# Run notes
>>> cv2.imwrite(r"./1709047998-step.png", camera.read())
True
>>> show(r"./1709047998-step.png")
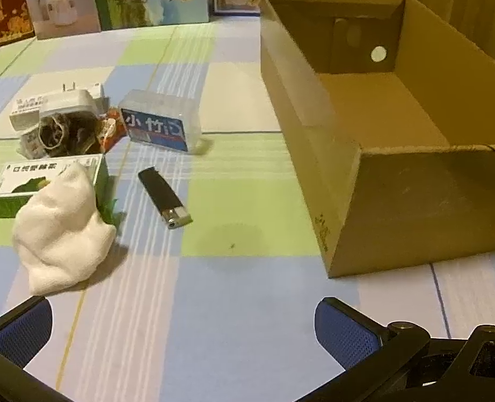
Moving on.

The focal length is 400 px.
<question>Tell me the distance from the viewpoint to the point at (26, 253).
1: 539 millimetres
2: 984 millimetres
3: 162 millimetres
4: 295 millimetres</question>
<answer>4</answer>
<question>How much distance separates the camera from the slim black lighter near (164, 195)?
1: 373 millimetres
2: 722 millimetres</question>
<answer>1</answer>
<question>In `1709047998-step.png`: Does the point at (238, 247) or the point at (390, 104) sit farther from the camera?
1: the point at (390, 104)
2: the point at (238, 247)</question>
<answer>1</answer>
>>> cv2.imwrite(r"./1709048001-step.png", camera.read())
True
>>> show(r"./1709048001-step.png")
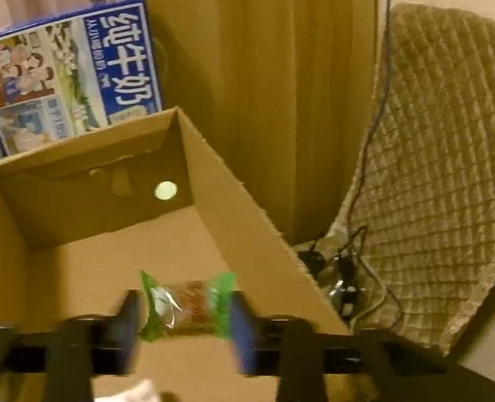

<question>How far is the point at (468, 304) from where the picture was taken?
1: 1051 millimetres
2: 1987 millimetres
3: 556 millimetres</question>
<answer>3</answer>
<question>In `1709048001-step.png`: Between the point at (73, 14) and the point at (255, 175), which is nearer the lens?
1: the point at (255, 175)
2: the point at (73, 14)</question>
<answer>2</answer>
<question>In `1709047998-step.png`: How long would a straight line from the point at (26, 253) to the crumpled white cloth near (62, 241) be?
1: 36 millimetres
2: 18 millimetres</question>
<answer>1</answer>
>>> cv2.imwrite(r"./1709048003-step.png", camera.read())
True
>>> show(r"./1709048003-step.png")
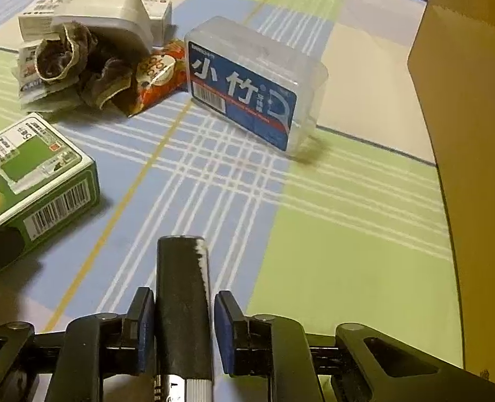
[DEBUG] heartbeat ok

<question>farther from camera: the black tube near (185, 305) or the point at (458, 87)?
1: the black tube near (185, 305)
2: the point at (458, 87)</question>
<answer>2</answer>
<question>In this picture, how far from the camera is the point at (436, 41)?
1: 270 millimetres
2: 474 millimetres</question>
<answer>1</answer>
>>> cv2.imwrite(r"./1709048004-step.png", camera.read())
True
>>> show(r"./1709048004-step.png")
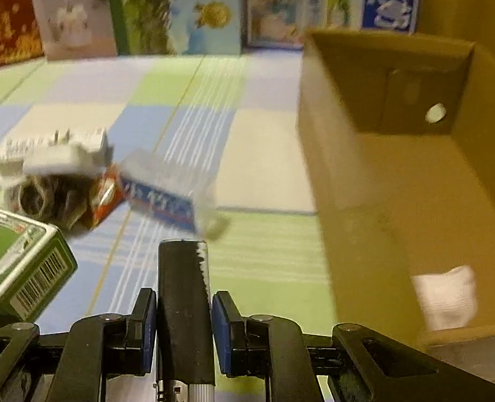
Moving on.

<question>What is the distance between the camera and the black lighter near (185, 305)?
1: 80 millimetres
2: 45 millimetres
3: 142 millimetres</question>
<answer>3</answer>
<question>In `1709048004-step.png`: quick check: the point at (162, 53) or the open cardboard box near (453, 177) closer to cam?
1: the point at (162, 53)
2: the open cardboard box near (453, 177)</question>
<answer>2</answer>
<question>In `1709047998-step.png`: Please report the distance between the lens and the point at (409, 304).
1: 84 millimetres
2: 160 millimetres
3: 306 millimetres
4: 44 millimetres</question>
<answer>3</answer>
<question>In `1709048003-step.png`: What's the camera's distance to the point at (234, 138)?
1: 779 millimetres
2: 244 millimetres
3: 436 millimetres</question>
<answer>2</answer>
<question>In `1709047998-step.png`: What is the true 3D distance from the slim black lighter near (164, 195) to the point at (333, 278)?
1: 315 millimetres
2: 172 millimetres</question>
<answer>2</answer>
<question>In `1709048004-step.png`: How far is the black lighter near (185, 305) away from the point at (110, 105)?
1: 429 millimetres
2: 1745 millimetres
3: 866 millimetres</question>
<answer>1</answer>
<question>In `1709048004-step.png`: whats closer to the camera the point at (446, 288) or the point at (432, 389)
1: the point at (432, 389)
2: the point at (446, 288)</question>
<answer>1</answer>
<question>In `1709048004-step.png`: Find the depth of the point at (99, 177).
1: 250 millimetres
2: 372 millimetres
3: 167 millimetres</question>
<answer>2</answer>
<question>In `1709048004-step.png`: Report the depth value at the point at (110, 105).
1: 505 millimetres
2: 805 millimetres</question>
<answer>1</answer>
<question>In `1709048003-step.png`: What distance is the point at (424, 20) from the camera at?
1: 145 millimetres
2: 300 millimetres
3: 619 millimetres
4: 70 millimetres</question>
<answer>2</answer>
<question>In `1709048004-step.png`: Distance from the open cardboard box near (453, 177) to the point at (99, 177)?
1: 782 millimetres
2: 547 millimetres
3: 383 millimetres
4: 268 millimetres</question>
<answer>3</answer>
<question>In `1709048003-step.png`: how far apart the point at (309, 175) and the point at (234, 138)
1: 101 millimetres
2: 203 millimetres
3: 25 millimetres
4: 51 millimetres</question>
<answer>4</answer>
